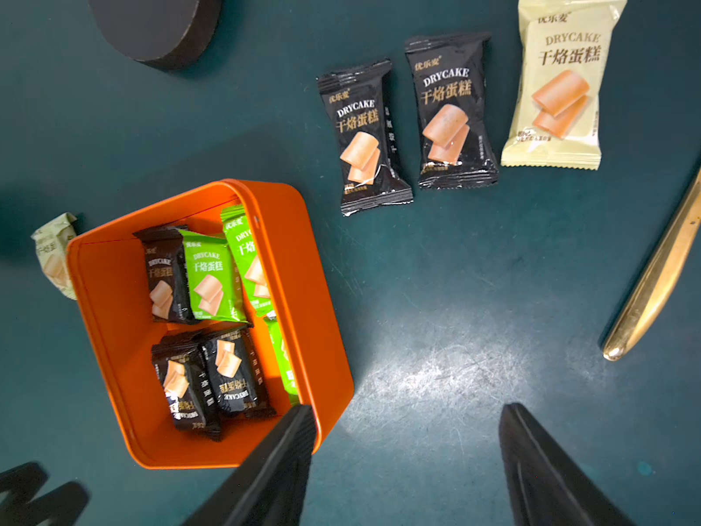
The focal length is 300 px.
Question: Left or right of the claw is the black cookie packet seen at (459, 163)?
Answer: Right.

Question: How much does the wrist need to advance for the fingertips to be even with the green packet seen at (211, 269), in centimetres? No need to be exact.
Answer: 16 centimetres.

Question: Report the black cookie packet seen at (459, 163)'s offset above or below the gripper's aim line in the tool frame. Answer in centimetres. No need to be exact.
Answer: 6 centimetres up.

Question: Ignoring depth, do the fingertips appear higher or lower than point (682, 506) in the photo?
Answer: Higher.

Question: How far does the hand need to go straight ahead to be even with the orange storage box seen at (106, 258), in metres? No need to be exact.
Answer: 0.17 metres.

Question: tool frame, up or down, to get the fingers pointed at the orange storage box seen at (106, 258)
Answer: Down.

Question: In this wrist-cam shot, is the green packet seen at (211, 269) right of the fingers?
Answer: No.

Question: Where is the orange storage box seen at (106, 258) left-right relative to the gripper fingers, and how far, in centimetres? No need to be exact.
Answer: 26 centimetres to the left.

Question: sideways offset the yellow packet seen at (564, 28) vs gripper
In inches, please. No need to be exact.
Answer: 3 inches to the right.

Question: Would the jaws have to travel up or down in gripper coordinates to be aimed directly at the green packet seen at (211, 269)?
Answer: Down.

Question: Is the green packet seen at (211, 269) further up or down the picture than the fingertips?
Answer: Up.

